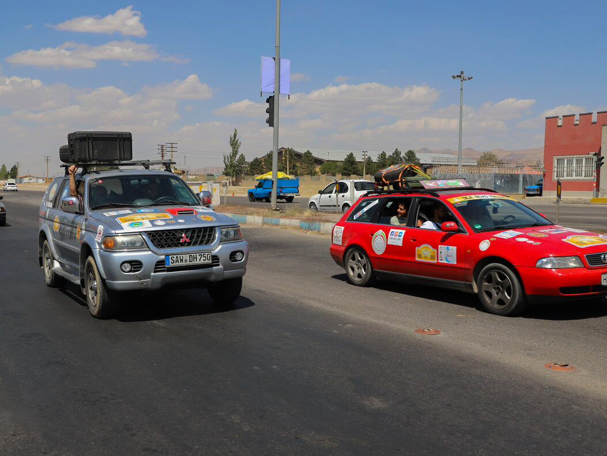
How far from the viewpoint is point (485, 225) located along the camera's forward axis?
756 cm

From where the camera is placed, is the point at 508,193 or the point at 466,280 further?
the point at 508,193

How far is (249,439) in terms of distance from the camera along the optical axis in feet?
11.9

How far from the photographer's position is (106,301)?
6.67 meters

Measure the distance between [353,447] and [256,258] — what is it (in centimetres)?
912

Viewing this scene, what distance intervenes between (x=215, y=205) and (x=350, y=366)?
2460 cm

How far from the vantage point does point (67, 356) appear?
214 inches

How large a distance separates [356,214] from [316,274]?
149 centimetres

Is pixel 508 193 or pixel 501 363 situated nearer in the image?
pixel 501 363

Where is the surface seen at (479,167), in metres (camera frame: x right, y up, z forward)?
(17.18, 5.88, 58.48)

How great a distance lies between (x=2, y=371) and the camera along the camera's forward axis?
5.01 meters

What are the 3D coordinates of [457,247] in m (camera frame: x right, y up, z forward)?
(1.93, -0.24, 7.49)

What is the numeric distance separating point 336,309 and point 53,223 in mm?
4348

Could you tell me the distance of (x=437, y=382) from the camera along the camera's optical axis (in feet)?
15.2

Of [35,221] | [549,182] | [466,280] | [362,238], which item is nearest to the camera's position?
[466,280]

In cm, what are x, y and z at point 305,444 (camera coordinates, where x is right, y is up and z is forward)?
(1, -128, 353)

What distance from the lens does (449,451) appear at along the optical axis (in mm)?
3436

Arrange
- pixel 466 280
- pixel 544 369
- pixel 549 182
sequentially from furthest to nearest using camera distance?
pixel 549 182 → pixel 466 280 → pixel 544 369

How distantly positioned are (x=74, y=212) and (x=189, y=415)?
455 centimetres

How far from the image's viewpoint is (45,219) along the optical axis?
9155 millimetres

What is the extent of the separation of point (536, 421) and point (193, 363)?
9.12ft

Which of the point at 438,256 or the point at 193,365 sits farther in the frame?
the point at 438,256

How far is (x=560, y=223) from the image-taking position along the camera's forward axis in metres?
18.9
